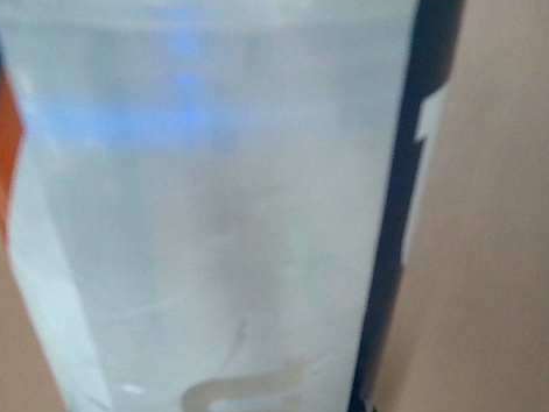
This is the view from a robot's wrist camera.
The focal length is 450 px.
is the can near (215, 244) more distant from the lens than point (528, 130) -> No.
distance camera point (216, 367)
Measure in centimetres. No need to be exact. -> 6 cm.
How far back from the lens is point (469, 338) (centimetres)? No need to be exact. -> 25 cm.
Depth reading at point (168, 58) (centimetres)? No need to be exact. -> 4 cm.
